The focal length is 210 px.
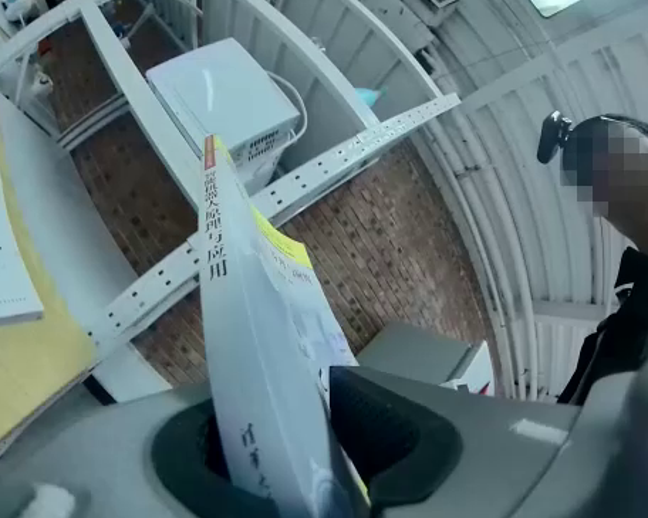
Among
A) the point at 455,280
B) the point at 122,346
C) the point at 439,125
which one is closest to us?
the point at 122,346

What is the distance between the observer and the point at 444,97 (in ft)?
2.05

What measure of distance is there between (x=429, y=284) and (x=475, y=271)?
66.0 centimetres

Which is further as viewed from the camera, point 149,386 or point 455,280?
point 455,280

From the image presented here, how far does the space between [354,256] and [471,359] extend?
0.76m

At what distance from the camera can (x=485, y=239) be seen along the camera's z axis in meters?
1.45

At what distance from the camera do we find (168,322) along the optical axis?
80.0cm

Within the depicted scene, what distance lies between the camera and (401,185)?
1.39 m

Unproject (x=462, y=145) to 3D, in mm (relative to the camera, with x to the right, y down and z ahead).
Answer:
(909, -729, 1190)

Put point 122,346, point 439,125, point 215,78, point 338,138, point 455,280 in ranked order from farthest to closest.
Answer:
point 455,280 → point 439,125 → point 122,346 → point 338,138 → point 215,78

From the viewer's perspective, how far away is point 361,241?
1.24 m

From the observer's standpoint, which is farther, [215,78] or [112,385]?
[112,385]

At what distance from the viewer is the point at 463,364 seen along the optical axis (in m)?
0.71

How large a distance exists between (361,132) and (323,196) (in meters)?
0.69

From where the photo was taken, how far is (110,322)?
0.24 metres

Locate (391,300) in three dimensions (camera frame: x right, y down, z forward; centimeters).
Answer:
(42.6, 25.7, 131.8)

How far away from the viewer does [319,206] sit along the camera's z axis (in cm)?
113.0

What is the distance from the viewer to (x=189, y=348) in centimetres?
83.3

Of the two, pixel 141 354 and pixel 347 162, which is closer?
pixel 347 162

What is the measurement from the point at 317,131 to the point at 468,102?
49.41 inches

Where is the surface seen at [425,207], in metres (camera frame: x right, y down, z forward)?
(0.740, -0.369, 1.483)

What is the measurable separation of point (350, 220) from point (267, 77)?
2.883 ft
